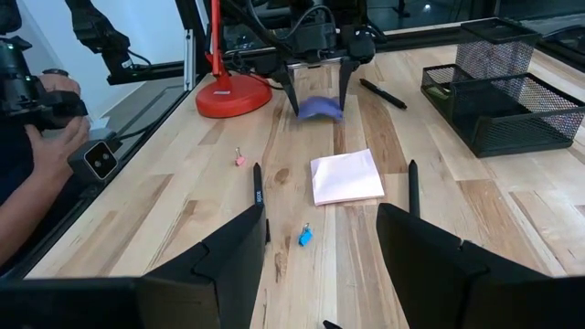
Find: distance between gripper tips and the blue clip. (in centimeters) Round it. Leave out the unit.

19

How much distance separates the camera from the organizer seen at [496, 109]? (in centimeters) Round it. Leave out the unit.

43

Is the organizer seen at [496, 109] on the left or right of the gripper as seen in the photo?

right

